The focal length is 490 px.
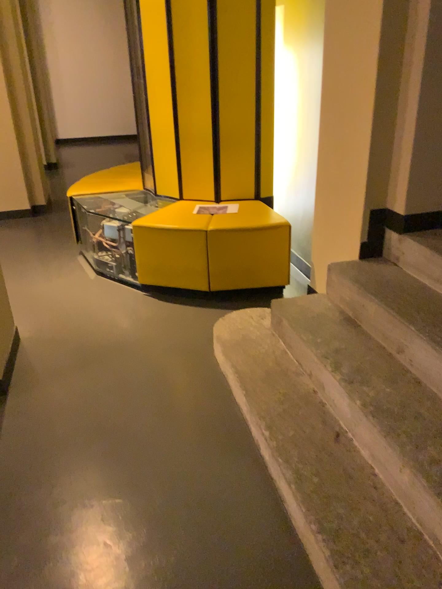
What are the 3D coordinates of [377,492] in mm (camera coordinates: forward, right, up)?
(1534, 494, -641)

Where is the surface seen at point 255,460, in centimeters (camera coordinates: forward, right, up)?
(186, 14, -66)

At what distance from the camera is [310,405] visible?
6.36 feet

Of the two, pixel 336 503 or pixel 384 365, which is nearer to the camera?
pixel 336 503

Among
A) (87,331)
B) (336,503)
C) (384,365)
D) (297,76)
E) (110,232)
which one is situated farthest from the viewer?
(110,232)

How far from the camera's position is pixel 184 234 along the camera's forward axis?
301 cm

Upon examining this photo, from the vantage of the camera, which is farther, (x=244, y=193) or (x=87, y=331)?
(x=244, y=193)

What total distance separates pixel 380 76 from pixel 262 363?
4.50ft

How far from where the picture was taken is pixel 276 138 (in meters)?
3.32

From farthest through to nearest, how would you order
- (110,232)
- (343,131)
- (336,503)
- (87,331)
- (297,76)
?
1. (110,232)
2. (297,76)
3. (87,331)
4. (343,131)
5. (336,503)

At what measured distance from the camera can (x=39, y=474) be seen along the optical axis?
1848 millimetres

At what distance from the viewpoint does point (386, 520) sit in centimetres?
144

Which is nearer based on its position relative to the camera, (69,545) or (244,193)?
(69,545)

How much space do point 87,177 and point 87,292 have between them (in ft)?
4.19

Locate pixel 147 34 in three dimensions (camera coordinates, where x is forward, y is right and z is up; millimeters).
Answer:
(3201, -476, 1660)

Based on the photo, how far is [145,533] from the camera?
1.59 metres

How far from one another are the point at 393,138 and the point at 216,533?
1.80m

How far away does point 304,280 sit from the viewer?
342 centimetres

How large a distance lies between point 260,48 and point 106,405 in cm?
238

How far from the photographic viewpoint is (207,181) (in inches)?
136

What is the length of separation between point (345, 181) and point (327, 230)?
299mm

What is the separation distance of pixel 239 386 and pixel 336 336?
0.47 metres

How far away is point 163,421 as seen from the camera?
210cm
